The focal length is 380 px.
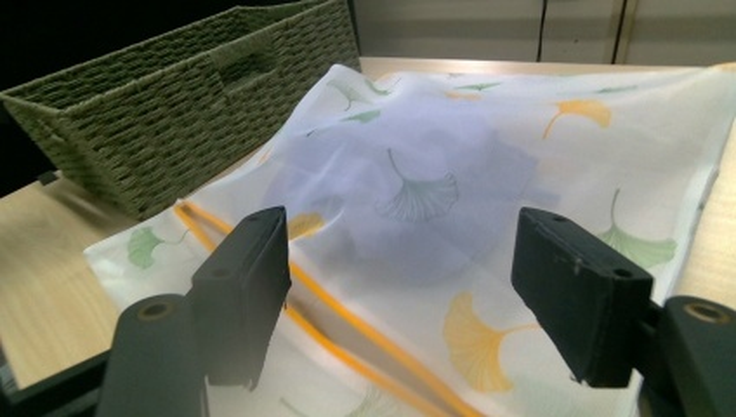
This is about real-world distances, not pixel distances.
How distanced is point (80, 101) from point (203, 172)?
0.857 ft

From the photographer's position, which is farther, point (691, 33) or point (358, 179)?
point (691, 33)

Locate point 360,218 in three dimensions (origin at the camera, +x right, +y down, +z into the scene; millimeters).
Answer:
(-5, 7, 245)

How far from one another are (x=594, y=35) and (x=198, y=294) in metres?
1.507

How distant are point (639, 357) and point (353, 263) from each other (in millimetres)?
177

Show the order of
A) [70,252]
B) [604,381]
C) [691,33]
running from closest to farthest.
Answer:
[604,381] < [70,252] < [691,33]

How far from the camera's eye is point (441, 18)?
1492mm

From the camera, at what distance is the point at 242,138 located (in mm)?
445

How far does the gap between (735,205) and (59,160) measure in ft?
2.035

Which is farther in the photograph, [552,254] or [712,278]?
[712,278]

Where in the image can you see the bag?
[486,174]

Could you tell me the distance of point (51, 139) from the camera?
395 mm

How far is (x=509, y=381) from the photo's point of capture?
18.1 cm

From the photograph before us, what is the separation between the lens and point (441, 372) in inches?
7.47

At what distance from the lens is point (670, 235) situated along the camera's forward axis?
224mm

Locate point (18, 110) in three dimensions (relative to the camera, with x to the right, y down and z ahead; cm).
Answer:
(-38.7, -10.8, 41.5)

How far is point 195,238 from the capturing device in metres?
0.332

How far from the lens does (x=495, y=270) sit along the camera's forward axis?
224 mm
